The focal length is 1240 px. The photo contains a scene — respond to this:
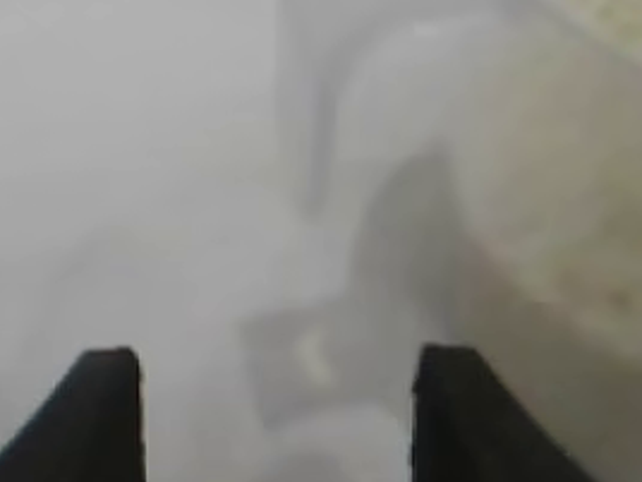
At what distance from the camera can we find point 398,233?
19.1cm

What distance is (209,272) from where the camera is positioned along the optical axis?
0.186m

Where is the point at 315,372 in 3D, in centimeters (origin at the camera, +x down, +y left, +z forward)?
(1.8, 0.1, 17.6)

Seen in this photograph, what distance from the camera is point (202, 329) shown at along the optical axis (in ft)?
0.590

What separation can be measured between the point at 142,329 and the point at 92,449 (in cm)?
8.2

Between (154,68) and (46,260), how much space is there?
0.141 ft

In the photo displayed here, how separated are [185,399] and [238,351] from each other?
0.011 metres

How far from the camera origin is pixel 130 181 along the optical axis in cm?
19.7

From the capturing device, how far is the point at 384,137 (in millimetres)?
203

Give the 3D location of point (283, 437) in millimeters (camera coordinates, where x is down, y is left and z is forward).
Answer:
(26, 5, 170)

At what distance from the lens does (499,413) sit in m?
0.105

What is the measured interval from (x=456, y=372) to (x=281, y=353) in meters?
0.067

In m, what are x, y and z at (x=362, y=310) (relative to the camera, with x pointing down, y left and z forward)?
(0.010, -0.006, 0.182)

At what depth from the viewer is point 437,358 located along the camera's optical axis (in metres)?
0.117

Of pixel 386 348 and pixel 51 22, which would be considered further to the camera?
pixel 51 22

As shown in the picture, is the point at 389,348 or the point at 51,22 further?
the point at 51,22

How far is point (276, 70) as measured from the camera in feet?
0.696

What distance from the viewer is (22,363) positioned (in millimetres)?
176

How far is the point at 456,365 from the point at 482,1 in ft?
0.398

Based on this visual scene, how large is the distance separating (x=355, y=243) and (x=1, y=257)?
5.4 centimetres
